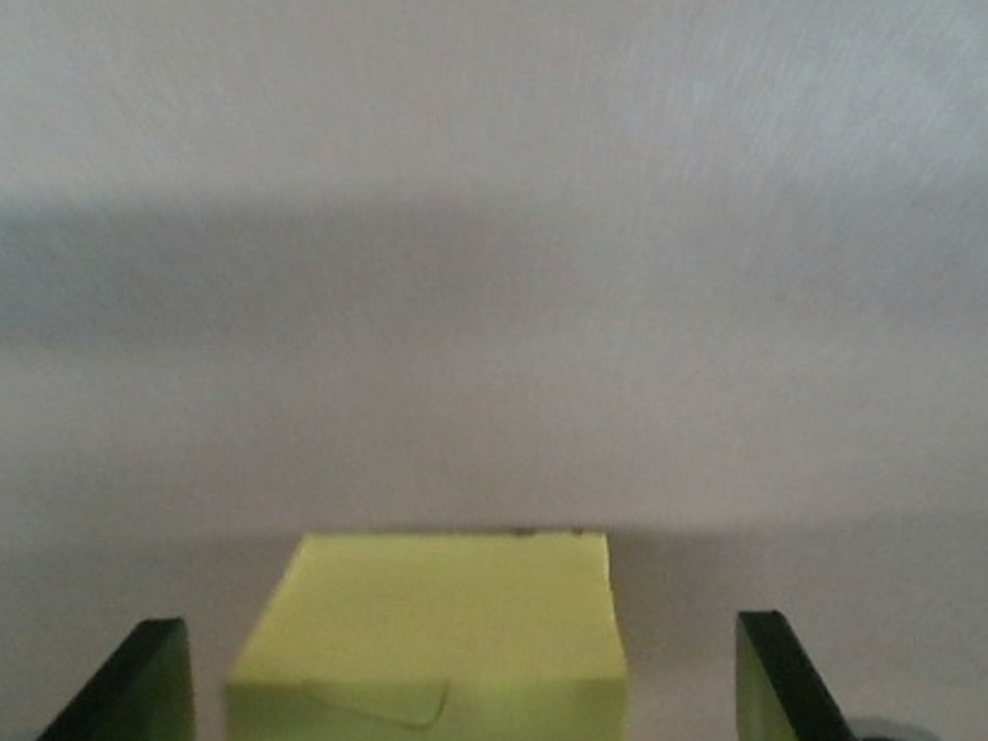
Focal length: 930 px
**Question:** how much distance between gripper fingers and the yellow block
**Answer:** 0.028 m

